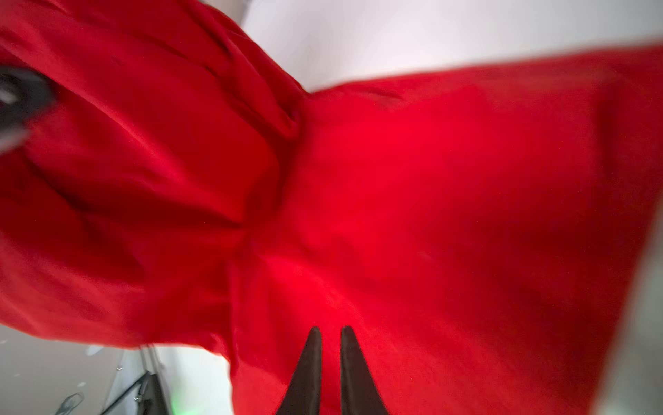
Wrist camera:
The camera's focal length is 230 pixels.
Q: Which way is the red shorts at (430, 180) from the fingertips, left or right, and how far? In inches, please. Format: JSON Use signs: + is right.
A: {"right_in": 2.9}
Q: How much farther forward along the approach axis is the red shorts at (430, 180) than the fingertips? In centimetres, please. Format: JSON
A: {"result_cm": 9.6}
